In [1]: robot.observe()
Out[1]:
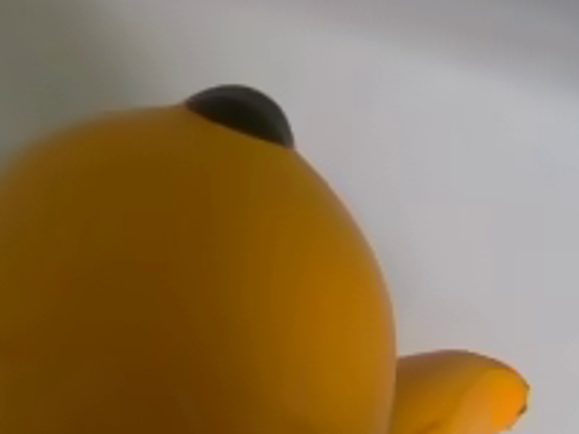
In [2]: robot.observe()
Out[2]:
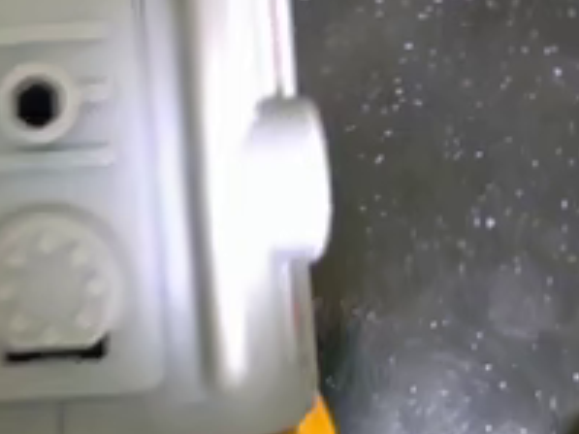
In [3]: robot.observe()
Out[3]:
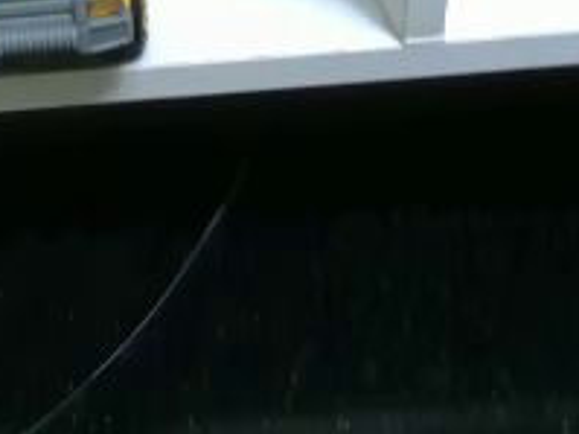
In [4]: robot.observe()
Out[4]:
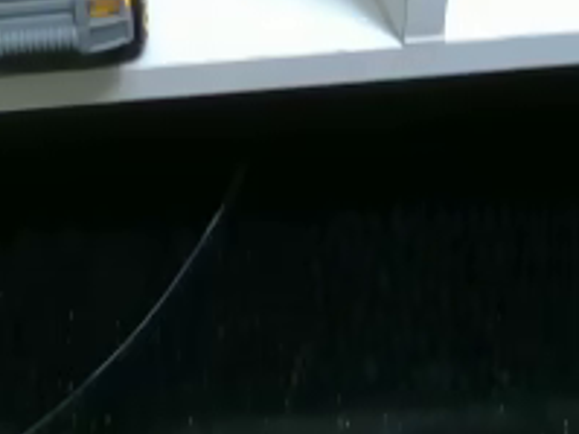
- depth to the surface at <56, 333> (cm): 32.8
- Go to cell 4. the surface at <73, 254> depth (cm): 36.4
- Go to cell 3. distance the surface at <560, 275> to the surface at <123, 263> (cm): 15.7
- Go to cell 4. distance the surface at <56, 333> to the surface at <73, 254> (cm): 4.5
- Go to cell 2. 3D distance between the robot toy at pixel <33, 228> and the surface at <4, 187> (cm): 0.4
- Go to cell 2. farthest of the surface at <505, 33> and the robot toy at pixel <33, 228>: surface at <505, 33>
